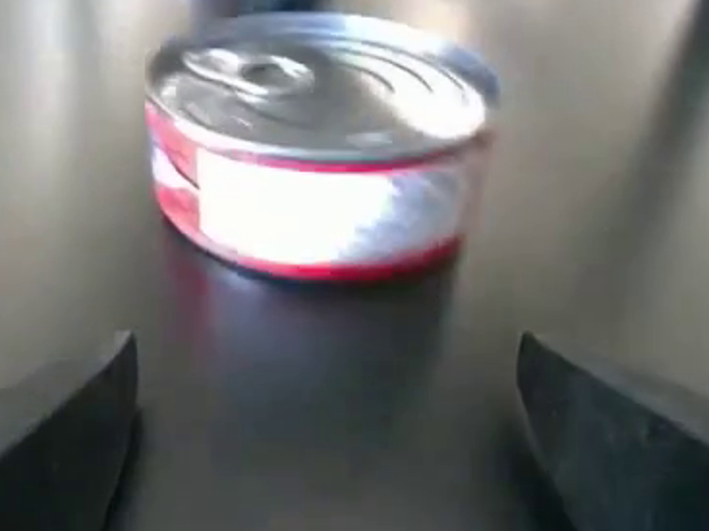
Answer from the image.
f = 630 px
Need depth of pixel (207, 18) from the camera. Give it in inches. 10.6in
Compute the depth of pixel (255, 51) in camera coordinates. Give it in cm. 15.4cm
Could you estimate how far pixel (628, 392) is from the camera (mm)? 85mm
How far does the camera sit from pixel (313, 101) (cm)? 12.9cm
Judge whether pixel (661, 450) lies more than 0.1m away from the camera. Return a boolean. false
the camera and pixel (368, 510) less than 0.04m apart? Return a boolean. false
